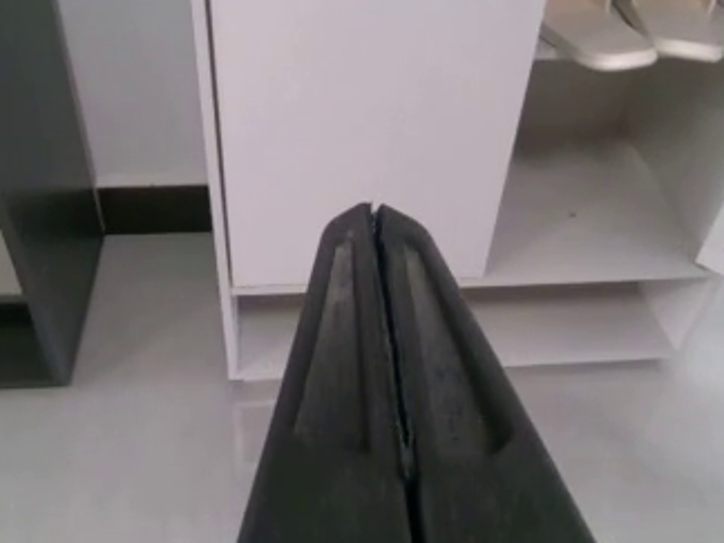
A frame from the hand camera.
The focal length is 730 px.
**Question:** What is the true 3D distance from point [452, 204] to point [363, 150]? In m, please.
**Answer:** Approx. 0.104 m.

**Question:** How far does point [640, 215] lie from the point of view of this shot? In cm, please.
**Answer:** Approx. 82.8 cm.

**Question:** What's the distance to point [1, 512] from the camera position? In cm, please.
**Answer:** Approx. 69.0 cm.

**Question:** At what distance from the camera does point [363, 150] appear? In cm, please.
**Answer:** Approx. 61.8 cm.

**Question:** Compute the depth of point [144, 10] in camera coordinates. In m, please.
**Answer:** Approx. 0.784 m.

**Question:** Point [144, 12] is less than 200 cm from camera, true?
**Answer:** Yes.

